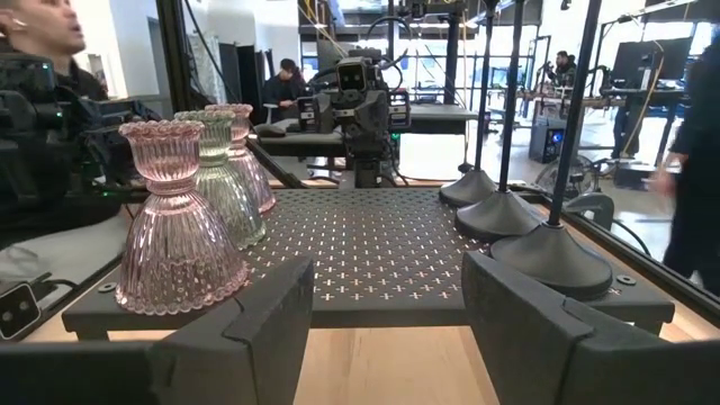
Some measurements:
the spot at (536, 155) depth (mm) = 4945
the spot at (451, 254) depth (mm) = 260
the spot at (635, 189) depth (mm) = 3848
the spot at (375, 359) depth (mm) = 352
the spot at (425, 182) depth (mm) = 910
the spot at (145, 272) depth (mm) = 195
